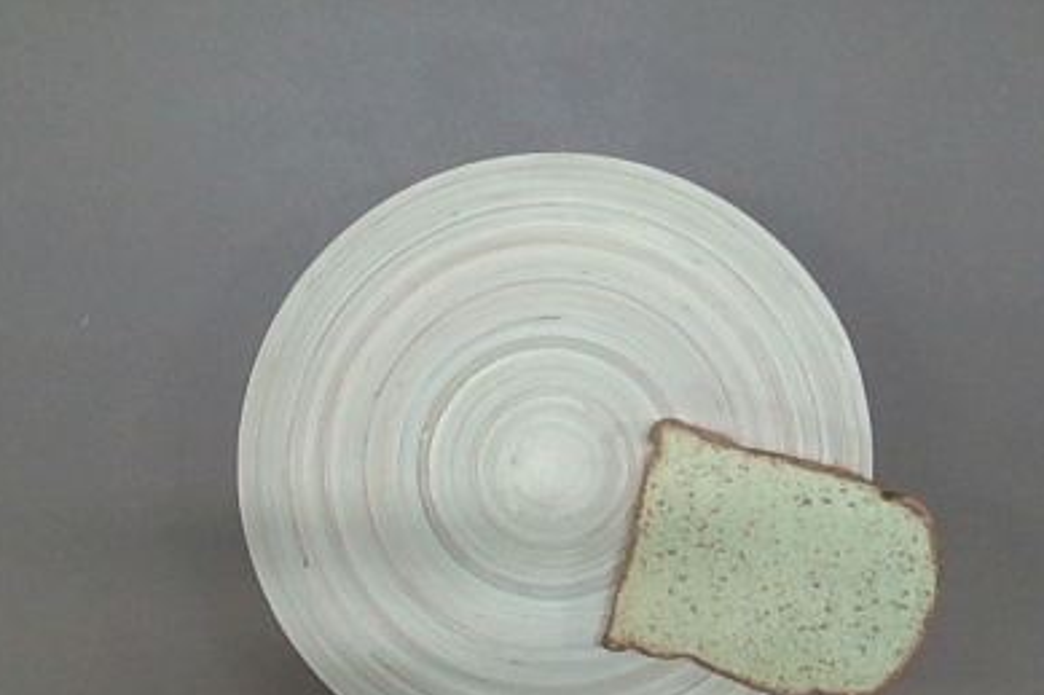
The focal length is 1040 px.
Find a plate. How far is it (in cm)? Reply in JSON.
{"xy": [471, 368], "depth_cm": 51.1}
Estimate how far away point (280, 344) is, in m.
0.485
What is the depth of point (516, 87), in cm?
50.1
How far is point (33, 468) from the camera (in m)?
0.529
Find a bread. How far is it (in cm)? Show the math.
Position in the image: (779, 572)
Edges: (635, 532), (930, 614)
Size in the image = sqrt((930 - 635)**2 + (614 - 532)**2) = 306 px
Actual size ~ 13.8 cm
Distance from the camera = focal length * actual size / size in the image = 1040 * 13.8 / 306 = 46.9 cm
